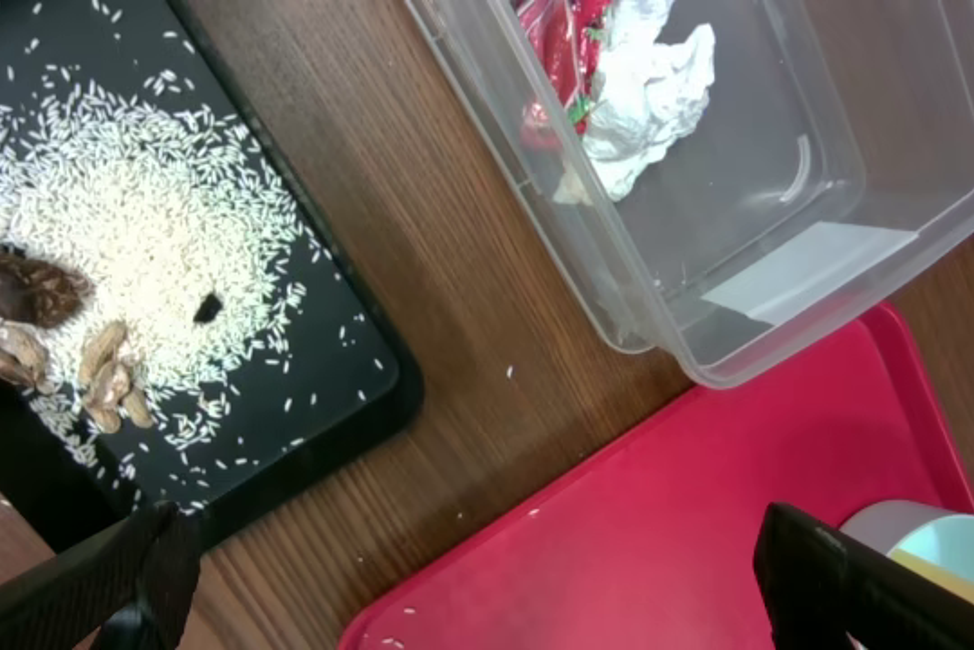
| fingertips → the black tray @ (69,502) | 29 centimeters |
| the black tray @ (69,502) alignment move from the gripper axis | 21 centimeters left, then 14 centimeters down |
